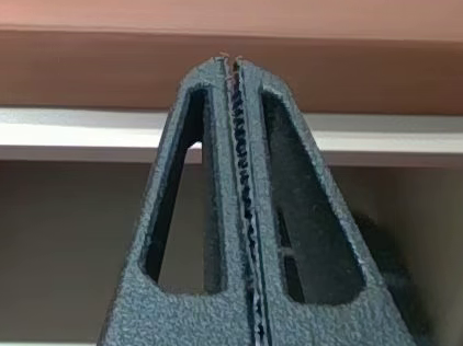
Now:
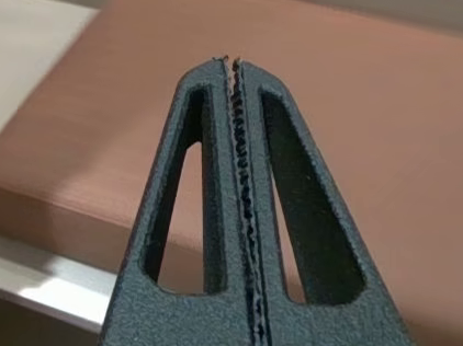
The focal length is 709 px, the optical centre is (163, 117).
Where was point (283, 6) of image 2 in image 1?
out of view
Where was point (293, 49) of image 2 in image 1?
out of view
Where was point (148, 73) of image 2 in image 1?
out of view
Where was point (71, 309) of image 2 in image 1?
out of view
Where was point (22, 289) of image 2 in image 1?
out of view
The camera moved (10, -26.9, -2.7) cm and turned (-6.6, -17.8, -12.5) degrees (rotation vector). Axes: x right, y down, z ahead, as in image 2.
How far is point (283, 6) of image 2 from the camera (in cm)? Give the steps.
Same point in image 1: out of view, so can't triangulate
Depth by eye ~ 92.2 cm
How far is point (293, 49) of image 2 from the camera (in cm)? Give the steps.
Same point in image 1: out of view, so can't triangulate
Depth by eye ~ 85.3 cm
